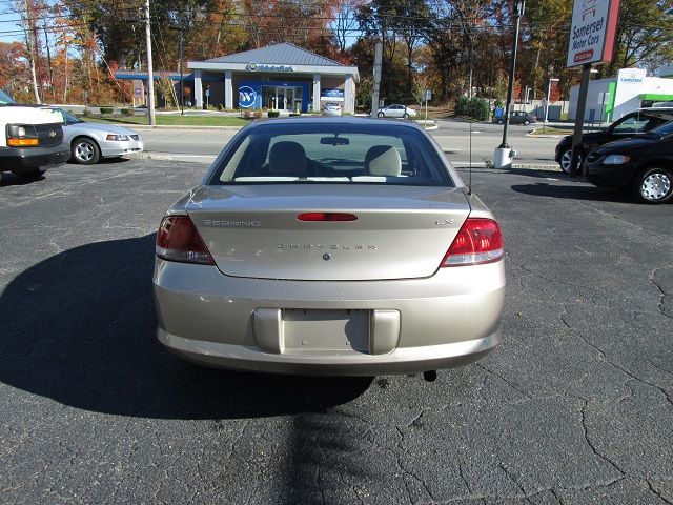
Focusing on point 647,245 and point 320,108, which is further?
point 320,108

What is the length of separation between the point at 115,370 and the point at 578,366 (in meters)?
2.93

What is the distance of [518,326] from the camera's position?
4148 millimetres

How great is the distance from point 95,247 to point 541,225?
5687 millimetres

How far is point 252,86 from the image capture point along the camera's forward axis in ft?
174

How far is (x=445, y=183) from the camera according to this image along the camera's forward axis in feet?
10.6

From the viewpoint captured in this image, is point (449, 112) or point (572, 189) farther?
point (449, 112)

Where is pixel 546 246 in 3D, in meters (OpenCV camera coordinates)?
(2.47, -0.07, 6.45)

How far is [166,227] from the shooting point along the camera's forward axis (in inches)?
110

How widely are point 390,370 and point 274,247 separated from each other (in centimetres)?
80

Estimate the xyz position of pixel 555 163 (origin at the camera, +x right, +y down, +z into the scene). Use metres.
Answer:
(6.47, -2.62, 16.19)

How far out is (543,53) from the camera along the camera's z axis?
72.1 metres

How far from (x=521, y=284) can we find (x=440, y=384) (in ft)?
7.12

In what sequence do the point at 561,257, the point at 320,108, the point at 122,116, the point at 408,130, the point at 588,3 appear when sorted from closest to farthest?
1. the point at 408,130
2. the point at 561,257
3. the point at 588,3
4. the point at 122,116
5. the point at 320,108

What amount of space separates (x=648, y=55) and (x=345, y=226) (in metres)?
81.9

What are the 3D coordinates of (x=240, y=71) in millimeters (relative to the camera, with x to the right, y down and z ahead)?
(-9212, -17367, 52531)

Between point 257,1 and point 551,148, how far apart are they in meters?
65.1

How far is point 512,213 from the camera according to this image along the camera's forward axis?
328 inches

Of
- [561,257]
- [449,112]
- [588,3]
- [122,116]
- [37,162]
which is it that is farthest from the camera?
[449,112]

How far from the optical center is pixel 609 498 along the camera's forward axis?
2344mm

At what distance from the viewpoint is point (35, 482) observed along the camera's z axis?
2.40 meters

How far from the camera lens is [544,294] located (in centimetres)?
486

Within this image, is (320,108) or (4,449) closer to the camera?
(4,449)
